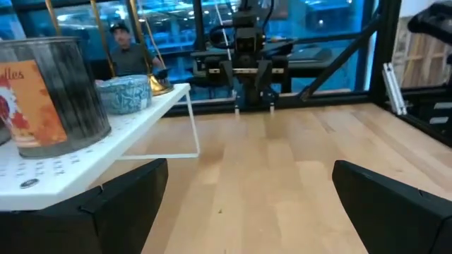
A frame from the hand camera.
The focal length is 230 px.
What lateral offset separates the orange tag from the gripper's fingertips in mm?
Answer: left by 165
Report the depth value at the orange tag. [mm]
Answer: 175
